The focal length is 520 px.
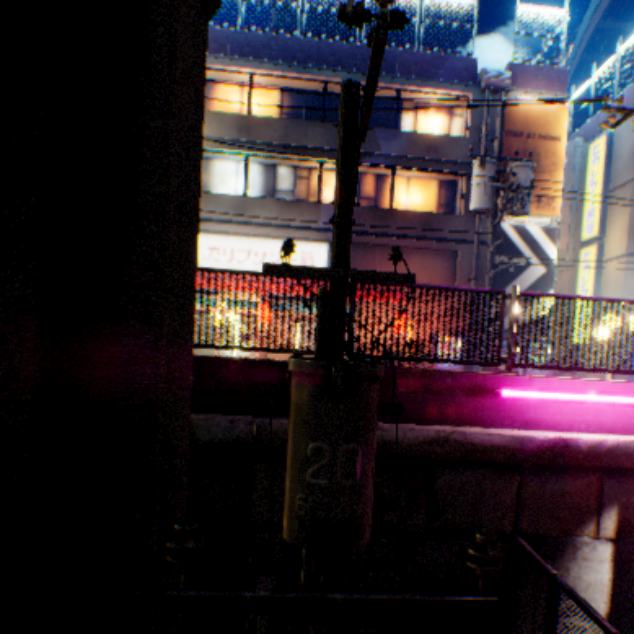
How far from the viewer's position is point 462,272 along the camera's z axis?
810 inches

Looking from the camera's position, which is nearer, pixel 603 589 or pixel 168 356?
pixel 168 356

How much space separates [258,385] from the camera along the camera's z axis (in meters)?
7.21

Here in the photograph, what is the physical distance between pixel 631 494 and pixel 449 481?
2.64m

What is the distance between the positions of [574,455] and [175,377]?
520cm

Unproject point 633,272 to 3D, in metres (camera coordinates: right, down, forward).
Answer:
(12.73, -1.72, 20.21)

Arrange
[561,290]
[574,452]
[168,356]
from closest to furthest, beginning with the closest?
[168,356]
[574,452]
[561,290]

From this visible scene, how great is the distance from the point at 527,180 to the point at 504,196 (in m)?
1.65

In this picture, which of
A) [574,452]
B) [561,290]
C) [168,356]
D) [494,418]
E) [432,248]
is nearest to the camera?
[168,356]

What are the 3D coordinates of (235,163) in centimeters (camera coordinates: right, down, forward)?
(-311, -588, 2197)

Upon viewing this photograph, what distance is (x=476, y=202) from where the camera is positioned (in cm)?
1741

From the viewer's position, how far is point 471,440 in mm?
6615

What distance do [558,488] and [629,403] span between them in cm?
172

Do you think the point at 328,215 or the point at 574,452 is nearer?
the point at 574,452

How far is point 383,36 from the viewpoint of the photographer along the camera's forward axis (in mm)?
3971

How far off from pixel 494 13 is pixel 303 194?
27.7m

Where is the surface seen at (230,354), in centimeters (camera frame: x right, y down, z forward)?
(-355, 170, 2234)

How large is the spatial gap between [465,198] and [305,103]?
7394mm

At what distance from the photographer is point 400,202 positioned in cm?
2180

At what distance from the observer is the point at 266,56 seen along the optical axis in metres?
21.2

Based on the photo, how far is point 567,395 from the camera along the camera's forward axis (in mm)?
6952

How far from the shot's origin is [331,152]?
20.9m

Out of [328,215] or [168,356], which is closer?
[168,356]
